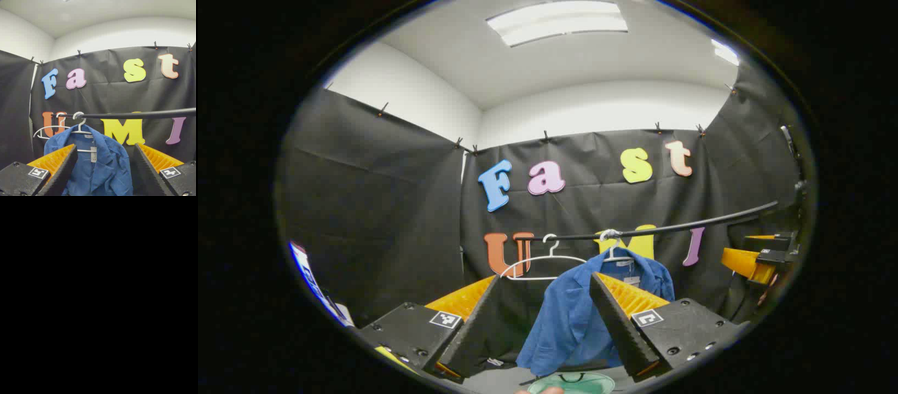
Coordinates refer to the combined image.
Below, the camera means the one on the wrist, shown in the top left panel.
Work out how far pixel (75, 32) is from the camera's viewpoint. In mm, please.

1834

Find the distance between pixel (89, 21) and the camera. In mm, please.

1632

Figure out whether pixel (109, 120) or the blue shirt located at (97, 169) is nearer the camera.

blue shirt located at (97, 169)

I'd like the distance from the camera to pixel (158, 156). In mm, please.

94

